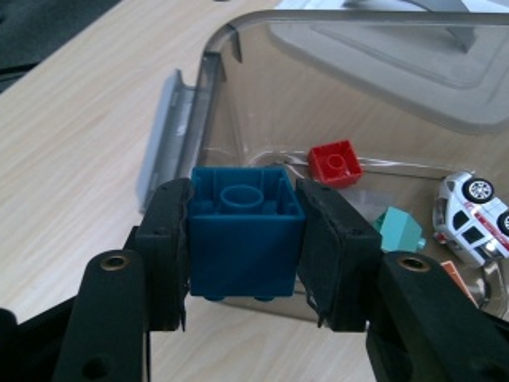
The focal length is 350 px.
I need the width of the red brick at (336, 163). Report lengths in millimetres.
approximately 35 millimetres
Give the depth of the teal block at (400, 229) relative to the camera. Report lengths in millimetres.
approximately 234 millimetres
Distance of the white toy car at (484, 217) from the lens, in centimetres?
approximately 22.3 centimetres
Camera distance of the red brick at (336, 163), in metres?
approximately 0.274 metres
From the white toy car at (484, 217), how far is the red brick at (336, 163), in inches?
approximately 4.0 inches
